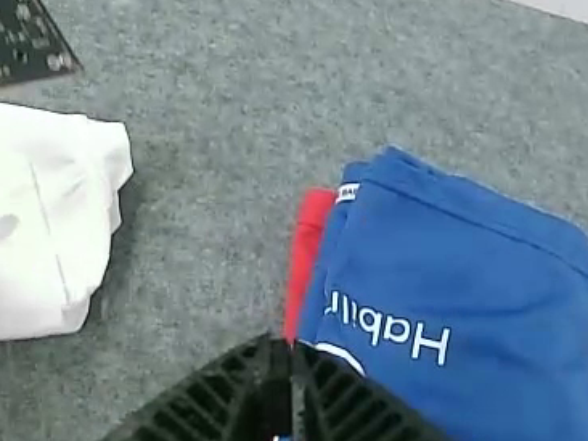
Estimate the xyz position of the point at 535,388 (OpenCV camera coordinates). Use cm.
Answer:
(12.6, 8.8, 37.2)

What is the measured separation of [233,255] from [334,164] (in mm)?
100

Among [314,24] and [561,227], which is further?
[314,24]

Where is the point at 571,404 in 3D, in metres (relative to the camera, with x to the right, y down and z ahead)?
(0.144, 0.096, 0.369)

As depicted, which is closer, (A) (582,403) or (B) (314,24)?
(A) (582,403)

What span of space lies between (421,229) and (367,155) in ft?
0.328

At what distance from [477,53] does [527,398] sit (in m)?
0.301

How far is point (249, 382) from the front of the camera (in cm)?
12.2

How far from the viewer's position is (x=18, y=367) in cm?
35.1

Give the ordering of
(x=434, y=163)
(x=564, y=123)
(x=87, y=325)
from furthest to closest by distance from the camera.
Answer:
(x=564, y=123) > (x=434, y=163) > (x=87, y=325)

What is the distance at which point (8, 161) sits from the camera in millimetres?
392

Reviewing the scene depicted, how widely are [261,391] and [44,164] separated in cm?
30.5

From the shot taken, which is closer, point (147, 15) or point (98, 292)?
point (98, 292)

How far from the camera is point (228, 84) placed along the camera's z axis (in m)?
0.470

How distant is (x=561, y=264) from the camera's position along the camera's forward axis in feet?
1.355

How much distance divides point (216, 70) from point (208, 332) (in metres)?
0.176

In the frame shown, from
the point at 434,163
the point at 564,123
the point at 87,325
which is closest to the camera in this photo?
the point at 87,325

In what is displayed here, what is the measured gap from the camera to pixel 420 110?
0.521 m

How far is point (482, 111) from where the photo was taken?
0.544 metres

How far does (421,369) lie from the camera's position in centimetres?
37.5

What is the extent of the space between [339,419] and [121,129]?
31.9 cm

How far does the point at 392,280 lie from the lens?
39.2 cm

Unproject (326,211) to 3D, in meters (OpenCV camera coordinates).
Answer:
(0.019, -0.005, 0.416)
